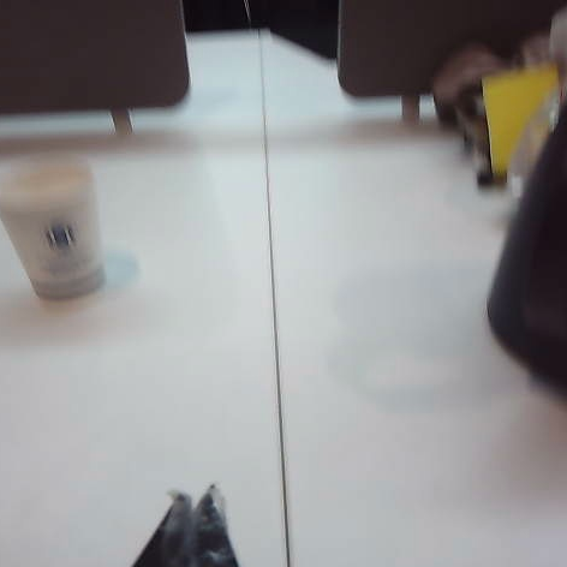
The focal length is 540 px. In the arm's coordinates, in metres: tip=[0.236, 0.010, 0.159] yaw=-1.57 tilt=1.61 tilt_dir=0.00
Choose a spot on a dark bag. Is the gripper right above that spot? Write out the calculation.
Dark bag: at (565, 240)
Going straight down, the gripper lands: below the image
Gap right in the image ~ 0.155 m
Gap up in the image ~ 0.180 m
Image right, in the arm's axes = (cos(yaw), sin(yaw)) = (cos(-1.57), sin(-1.57)) = (0.001, -1.000)
Image up, in the arm's axes = (-sin(yaw), cos(yaw)) = (1.000, 0.001)
Move = gap right * image right + gap up * image up = 0.155 * (0.001, -1.000) + 0.180 * (1.000, 0.001) = (0.180, -0.155) m
Goal = tip + move = (0.236, 0.010) + (0.180, -0.155) = (0.416, -0.145) m
Distance to move = sqrt(0.180**2 + (-0.155)**2) = 0.238 m
Lined up (within 0.02 m)? 0.238 >= 0.02, so no
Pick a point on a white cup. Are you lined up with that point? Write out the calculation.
White cup: at (51, 228)
Going straight down, the gripper lands: below the image
Gap right in the image ~ -0.135 m
Gap up in the image ~ 0.274 m
Image right, in the arm's axes = (cos(yaw), sin(yaw)) = (cos(-1.57), sin(-1.57)) = (0.001, -1.000)
Image up, in the arm's axes = (-sin(yaw), cos(yaw)) = (1.000, 0.001)
Move = gap right * image right + gap up * image up = -0.135 * (0.001, -1.000) + 0.274 * (1.000, 0.001) = (0.274, 0.135) m
Goal = tip + move = (0.236, 0.010) + (0.274, 0.135) = (0.510, 0.145) m
Distance to move = sqrt(0.274**2 + 0.135**2) = 0.305 m
Lined up (within 0.02 m)? 0.305 >= 0.02, so no
